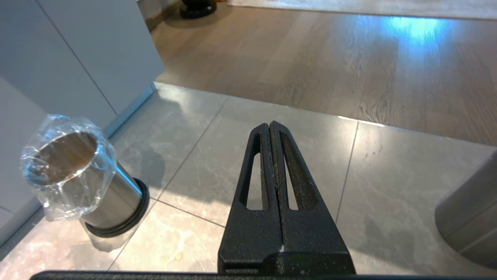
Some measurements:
[INFO] the trash bin seen at (87, 189) distance from viewpoint: 63.6 centimeters
[INFO] the trash bin seen at (87, 189) maximum length: 37.2 centimeters
